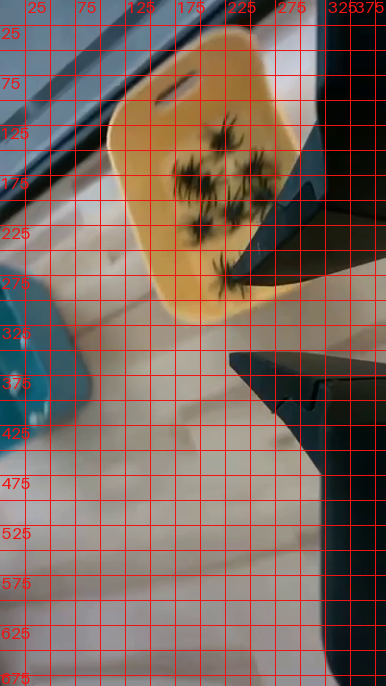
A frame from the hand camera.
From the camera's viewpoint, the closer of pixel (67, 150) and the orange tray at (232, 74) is the orange tray at (232, 74).
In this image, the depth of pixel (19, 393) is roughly 32 cm.
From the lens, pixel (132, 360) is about 28 cm away.
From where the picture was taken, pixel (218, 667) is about 26 cm away.
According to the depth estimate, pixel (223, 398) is 26 cm from the camera.
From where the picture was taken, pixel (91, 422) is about 30 cm away.
